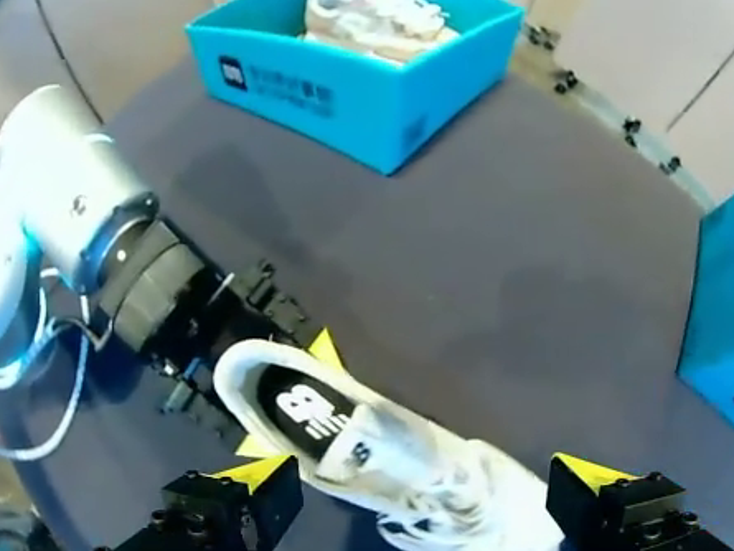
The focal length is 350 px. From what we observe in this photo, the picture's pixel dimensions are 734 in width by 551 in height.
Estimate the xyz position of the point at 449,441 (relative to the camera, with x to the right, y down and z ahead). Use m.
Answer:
(0.050, 0.104, 0.196)

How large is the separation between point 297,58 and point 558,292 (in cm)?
36.2

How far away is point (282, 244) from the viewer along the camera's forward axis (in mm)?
349

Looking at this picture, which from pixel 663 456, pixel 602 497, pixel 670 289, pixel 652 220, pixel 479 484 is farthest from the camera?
pixel 652 220

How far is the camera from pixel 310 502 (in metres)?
0.249

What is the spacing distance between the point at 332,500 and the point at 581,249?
14.38 inches

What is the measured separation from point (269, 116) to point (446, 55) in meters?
0.244

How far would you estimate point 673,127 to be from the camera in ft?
4.159

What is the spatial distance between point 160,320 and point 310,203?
0.783ft

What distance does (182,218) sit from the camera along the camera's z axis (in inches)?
14.71

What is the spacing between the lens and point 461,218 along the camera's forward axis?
0.356 m

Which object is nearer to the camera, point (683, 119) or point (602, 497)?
point (602, 497)

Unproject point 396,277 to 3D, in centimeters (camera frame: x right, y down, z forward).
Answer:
(2.8, 0.2, 32.9)

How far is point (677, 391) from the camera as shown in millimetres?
264

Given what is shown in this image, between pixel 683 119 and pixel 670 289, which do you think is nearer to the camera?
pixel 670 289

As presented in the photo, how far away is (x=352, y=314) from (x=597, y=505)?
27.0 cm

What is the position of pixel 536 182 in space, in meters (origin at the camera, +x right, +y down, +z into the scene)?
(0.200, -0.121, 0.378)

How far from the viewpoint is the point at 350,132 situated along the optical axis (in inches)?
14.08

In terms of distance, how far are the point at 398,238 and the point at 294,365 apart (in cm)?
18.1

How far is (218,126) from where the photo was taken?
1.436 ft

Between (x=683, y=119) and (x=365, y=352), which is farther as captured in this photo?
(x=683, y=119)

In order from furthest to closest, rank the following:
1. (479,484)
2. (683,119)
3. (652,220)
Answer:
(683,119), (652,220), (479,484)

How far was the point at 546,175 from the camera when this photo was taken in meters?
0.383
